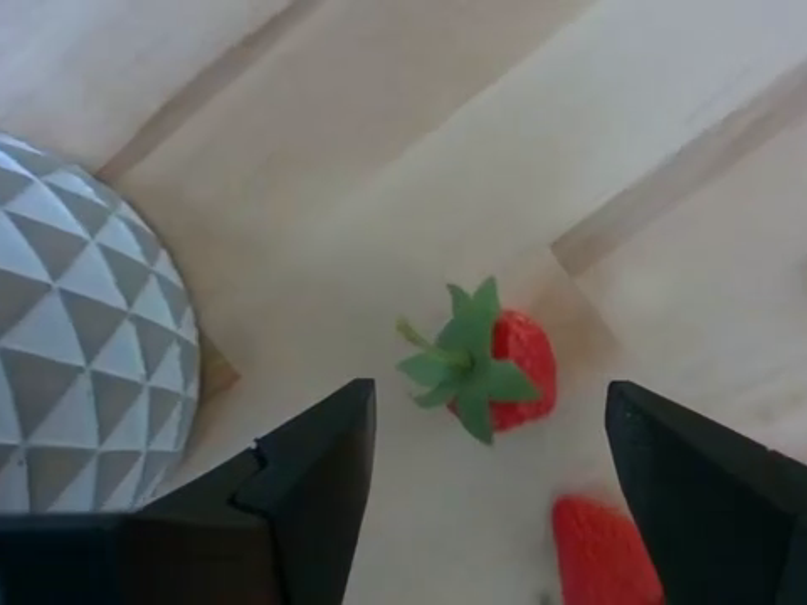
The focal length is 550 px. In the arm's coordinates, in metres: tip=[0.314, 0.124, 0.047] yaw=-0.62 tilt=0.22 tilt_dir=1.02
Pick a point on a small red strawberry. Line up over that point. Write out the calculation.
Small red strawberry: at (490, 373)
Spot straight below the gripper: (484, 361)
Offset right in the image ≈ 0.001 m
Offset up in the image ≈ -0.003 m
Image right, in the arm's axes = (cos(yaw), sin(yaw)) = (cos(-0.62), sin(-0.62)) = (0.814, -0.581)
Image up, in the arm's axes = (-sin(yaw), cos(yaw)) = (0.581, 0.814)
Move = offset right · image right + offset up · image up = 0.001 · (0.814, -0.581) + (-0.003) · (0.581, 0.814) = (-0.001, -0.003) m
New position = tip + move = (0.314, 0.124) + (-0.001, -0.003) = (0.313, 0.121) m
Length of the move = √((-0.001)² + (-0.003)²) = 0.003 m
Lined up before moving (within 0.02 m)? 0.003 < 0.02, so yes
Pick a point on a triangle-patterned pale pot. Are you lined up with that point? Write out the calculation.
Triangle-patterned pale pot: at (27, 320)
Spot straight below the gripper: (484, 361)
Offset right in the image ≈ -0.095 m
Offset up in the image ≈ 0.017 m
Image right, in the arm's axes = (cos(yaw), sin(yaw)) = (cos(-0.62), sin(-0.62)) = (0.814, -0.581)
Image up, in the arm's axes = (-sin(yaw), cos(yaw)) = (0.581, 0.814)
Move = offset right · image right + offset up · image up = -0.095 · (0.814, -0.581) + 0.017 · (0.581, 0.814) = (-0.067, 0.069) m
New position = tip + move = (0.314, 0.124) + (-0.067, 0.069) = (0.247, 0.193) m
Length of the move = √((-0.067)² + 0.069²) = 0.096 m
Lined up (within 0.02 m)? 0.096 ≥ 0.02, so no
